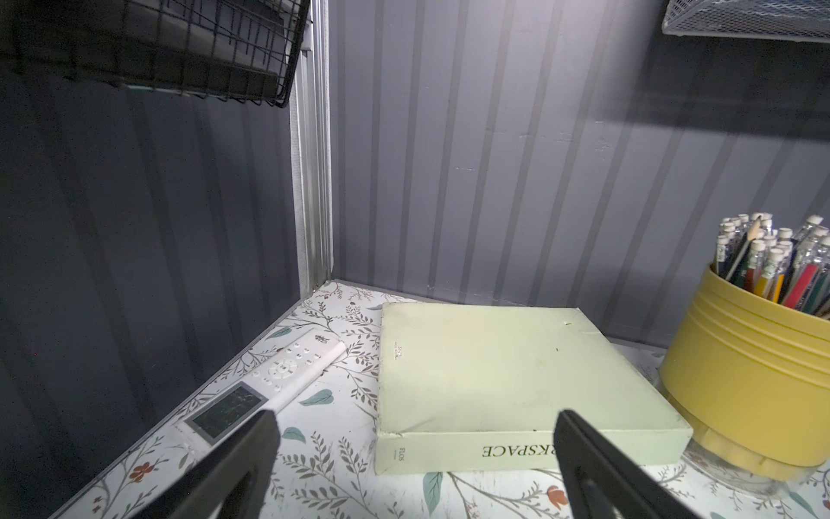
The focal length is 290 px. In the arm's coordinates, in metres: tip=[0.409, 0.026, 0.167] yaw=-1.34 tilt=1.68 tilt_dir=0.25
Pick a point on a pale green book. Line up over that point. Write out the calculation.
Pale green book: pixel (482, 370)
Going straight down, the gripper lands: below the image
Error right in the image ≈ 0.080 m
Error up in the image ≈ 0.161 m
Image right, in the arm's axes = (cos(yaw), sin(yaw)) = (cos(-1.34), sin(-1.34)) = (0.229, -0.973)
Image up, in the arm's axes = (-sin(yaw), cos(yaw)) = (0.973, 0.229)
Move = error right × image right + error up × image up = 0.080 × (0.229, -0.973) + 0.161 × (0.973, 0.229) = (0.175, -0.041) m
New position = tip + move = (0.409, 0.026) + (0.175, -0.041) = (0.584, -0.015) m
Distance to move = √(0.175² + (-0.041)²) = 0.180 m
Lined up to begin with (within 0.02 m)? 0.180 ≥ 0.02, so no
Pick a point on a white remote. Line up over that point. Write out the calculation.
White remote: pixel (272, 384)
Going straight down, the gripper lands: below the image
Error right in the image ≈ -0.122 m
Error up in the image ≈ 0.149 m
Image right, in the arm's axes = (cos(yaw), sin(yaw)) = (cos(-1.34), sin(-1.34)) = (0.229, -0.973)
Image up, in the arm's axes = (-sin(yaw), cos(yaw)) = (0.973, 0.229)
Move = error right × image right + error up × image up = -0.122 × (0.229, -0.973) + 0.149 × (0.973, 0.229) = (0.117, 0.153) m
New position = tip + move = (0.409, 0.026) + (0.117, 0.153) = (0.526, 0.179) m
Distance to move = √(0.117² + 0.153²) = 0.193 m
Lined up to begin with (within 0.02 m)? 0.193 ≥ 0.02, so no
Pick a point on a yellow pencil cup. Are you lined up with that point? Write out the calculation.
Yellow pencil cup: pixel (745, 370)
Going straight down, the gripper lands: below the image
Error right in the image ≈ 0.258 m
Error up in the image ≈ 0.108 m
Image right, in the arm's axes = (cos(yaw), sin(yaw)) = (cos(-1.34), sin(-1.34)) = (0.229, -0.973)
Image up, in the arm's axes = (-sin(yaw), cos(yaw)) = (0.973, 0.229)
Move = error right × image right + error up × image up = 0.258 × (0.229, -0.973) + 0.108 × (0.973, 0.229) = (0.164, -0.226) m
New position = tip + move = (0.409, 0.026) + (0.164, -0.226) = (0.573, -0.200) m
Distance to move = √(0.164² + (-0.226)²) = 0.279 m
Lined up (within 0.02 m)? 0.279 ≥ 0.02, so no
